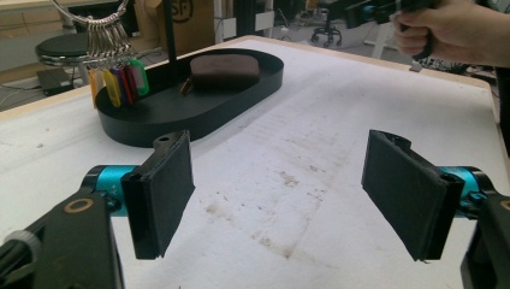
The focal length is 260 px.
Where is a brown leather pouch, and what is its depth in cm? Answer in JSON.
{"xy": [221, 71], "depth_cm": 39.0}
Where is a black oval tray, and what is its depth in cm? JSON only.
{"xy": [167, 112], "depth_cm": 33.5}
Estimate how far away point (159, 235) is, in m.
0.076
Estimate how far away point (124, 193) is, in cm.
7.1
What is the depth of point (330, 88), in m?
0.425
